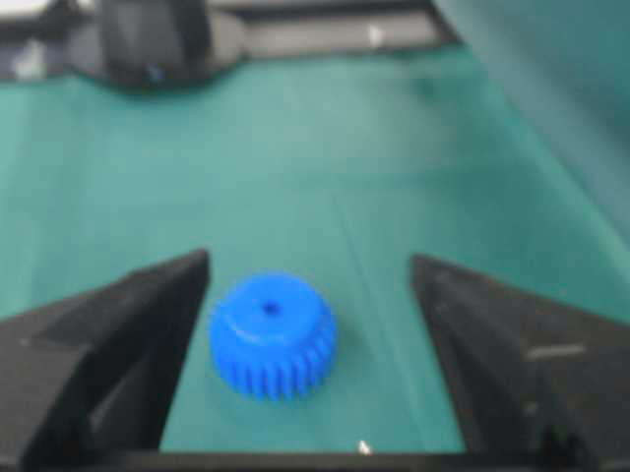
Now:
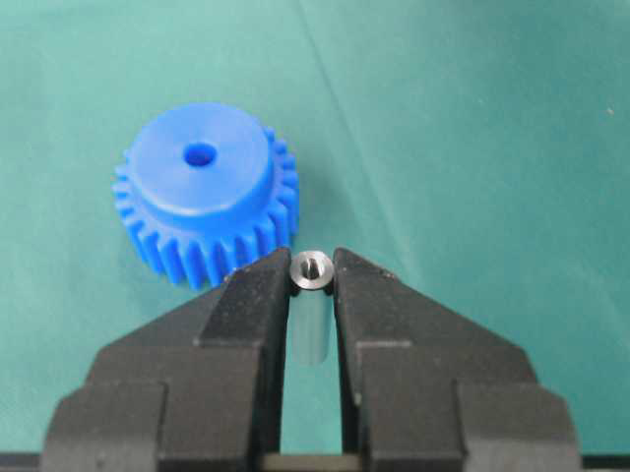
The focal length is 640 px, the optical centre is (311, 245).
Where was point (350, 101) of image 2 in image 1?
[374, 276]
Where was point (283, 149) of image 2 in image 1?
[326, 306]
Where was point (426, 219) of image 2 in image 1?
[426, 362]
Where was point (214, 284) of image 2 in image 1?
[272, 398]
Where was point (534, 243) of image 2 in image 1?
hidden
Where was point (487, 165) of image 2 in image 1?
hidden
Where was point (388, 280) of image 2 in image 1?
on the gripper
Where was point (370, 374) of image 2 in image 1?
on the gripper
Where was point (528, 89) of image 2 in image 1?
[503, 275]
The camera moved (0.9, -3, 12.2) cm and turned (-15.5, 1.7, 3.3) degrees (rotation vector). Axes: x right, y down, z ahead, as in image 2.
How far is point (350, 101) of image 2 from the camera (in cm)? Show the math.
In image 1: (374, 276)
Lens distortion: small
With the camera's turn undone = (374, 276) rotated by (15.5, -1.7, -3.3) degrees = (353, 97)
Shift in y = 97 - 101 = -4 px, too small to triangulate
Depth by eye ≈ 34.2 cm
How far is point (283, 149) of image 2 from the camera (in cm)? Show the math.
In image 1: (326, 306)
Lens distortion: small
With the camera's turn undone = (326, 306) rotated by (15.5, -1.7, -3.3) degrees = (305, 131)
Shift in x = 305 - 283 = 22 px
Pixels from centre = 305 - 311 = -6 px
Depth = (focal length · move right - pixels from centre · move ahead) / shift = (640 · 0.9 - (-6) · 12.2) / 22 = (576 - (-73.2)) / 22 = 649.2 / 22 = 29.5 cm
